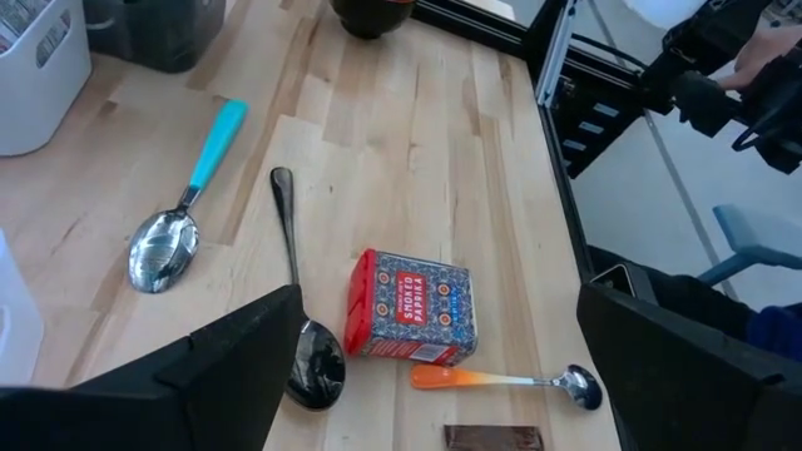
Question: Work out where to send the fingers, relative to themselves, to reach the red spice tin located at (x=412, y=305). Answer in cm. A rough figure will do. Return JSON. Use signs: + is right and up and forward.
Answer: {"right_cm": -1, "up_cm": -8, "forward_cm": 14}

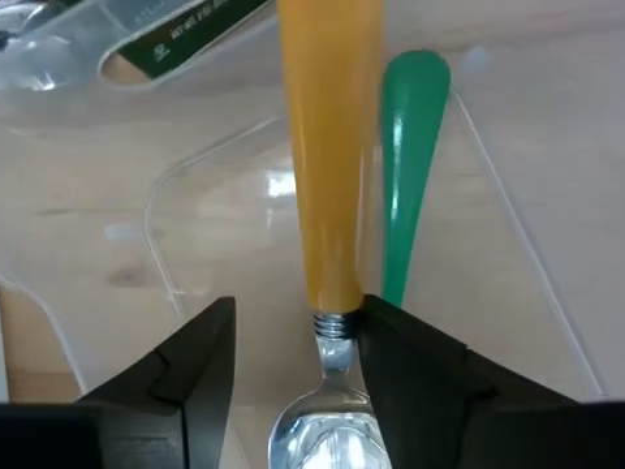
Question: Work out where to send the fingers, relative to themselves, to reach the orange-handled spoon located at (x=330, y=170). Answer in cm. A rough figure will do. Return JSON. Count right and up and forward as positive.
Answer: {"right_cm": 1, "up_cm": 4, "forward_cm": 0}

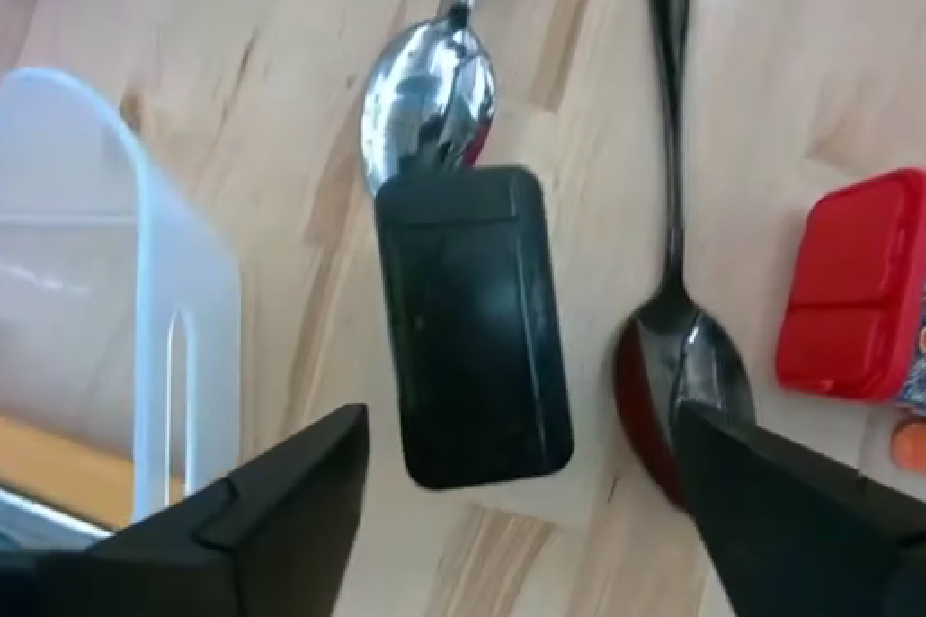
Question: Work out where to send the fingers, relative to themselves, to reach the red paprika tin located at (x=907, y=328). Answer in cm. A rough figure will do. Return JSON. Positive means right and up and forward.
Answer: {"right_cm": 10, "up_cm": 0, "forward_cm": 4}

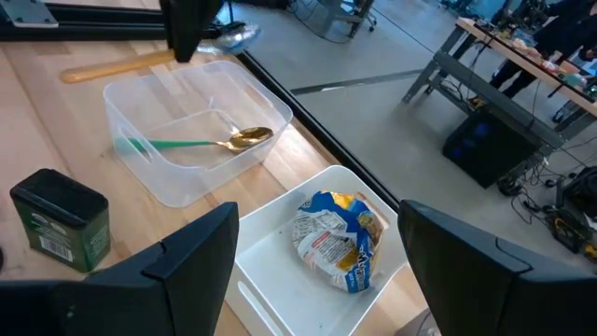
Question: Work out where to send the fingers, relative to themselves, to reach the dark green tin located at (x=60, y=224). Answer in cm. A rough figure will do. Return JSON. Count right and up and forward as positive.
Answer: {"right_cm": -19, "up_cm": -6, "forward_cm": 10}

